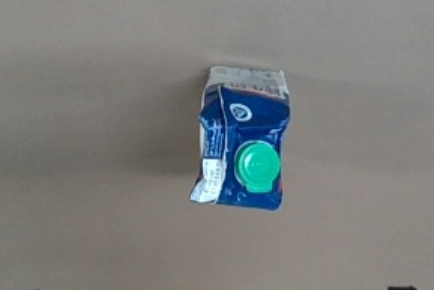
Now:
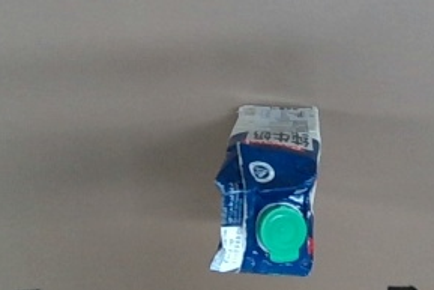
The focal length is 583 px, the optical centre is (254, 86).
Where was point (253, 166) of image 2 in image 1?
[233, 107]
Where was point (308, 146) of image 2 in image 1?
[280, 96]
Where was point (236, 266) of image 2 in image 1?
[214, 197]
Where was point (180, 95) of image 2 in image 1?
[155, 54]
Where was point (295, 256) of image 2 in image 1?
[268, 188]
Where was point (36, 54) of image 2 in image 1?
[15, 8]
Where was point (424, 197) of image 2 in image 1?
[377, 159]
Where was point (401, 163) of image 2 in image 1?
[358, 126]
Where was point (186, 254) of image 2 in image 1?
[152, 207]
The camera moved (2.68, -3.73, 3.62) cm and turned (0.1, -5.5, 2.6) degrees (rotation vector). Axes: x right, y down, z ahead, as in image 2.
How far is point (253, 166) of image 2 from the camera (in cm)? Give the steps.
Same point in image 1: (233, 107)
Lens distortion: small
Corrected for the turn = (233, 107) rotated by (-0.1, 5.5, -2.6) degrees = (290, 108)
Parallax in y = 108 - 166 = -58 px
Pixels from centre = 108 - 86 = 22 px
Depth = (focal length * move down - pixels from centre * move ahead) / parallax = (583 * (-3.73) - 22 * 3.62) / (-58) = (-2174.59 - 79.64) / (-58) = -2254.23 / (-58) = 38.9 cm
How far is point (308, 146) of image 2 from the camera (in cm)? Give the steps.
Same point in image 1: (280, 96)
Lens distortion: small
Corrected for the turn = (280, 96) rotated by (-0.1, 5.5, -2.6) degrees = (337, 95)
Parallax in y = 95 - 146 = -51 px
Pixels from centre = 95 - 86 = 9 px
Depth = (focal length * move down - pixels from centre * move ahead) / parallax = (583 * (-3.73) - 9 * 3.62) / (-51) = (-2174.59 - 32.58) / (-51) = -2207.17 / (-51) = 43.3 cm
